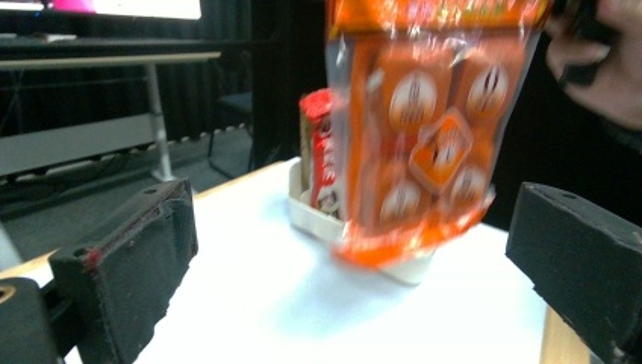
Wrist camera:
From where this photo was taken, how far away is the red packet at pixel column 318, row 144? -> Around 42.6cm.
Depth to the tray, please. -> Around 45.3cm.
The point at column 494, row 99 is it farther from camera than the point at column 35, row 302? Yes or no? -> Yes.
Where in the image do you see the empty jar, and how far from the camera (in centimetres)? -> There isn't an empty jar in this view.
